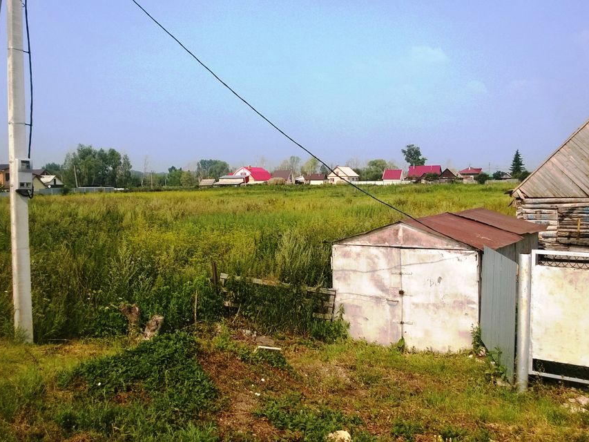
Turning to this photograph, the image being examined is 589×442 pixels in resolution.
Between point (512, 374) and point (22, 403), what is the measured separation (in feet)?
17.5

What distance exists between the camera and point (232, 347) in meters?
6.32

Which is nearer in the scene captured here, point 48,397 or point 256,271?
point 48,397

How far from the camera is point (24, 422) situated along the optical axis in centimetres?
383

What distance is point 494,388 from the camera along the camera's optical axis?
18.0 ft

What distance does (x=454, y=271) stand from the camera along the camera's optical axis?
7.13 metres

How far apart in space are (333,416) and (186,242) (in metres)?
7.07

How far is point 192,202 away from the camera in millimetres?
25270

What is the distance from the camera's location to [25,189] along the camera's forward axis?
585 cm

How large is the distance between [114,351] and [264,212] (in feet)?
45.6

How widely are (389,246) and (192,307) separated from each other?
3.58m

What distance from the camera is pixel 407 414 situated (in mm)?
4786

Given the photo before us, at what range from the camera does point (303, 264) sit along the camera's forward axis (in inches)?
340

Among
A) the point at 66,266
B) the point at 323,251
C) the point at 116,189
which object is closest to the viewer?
the point at 66,266

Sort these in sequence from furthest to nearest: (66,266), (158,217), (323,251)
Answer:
(158,217)
(323,251)
(66,266)

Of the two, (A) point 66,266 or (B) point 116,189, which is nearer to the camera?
(A) point 66,266

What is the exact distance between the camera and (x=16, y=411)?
3.95 m

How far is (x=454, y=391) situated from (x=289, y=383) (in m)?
2.02

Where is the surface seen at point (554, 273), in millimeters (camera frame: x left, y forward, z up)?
(-2901, 5003, -581)

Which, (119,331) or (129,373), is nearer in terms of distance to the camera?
(129,373)

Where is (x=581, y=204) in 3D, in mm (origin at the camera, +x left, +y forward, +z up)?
(-11026, 17286, 650)

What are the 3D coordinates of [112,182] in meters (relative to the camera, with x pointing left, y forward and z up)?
(31.94, 78.11, 6.73)

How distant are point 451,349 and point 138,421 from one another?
5073 mm
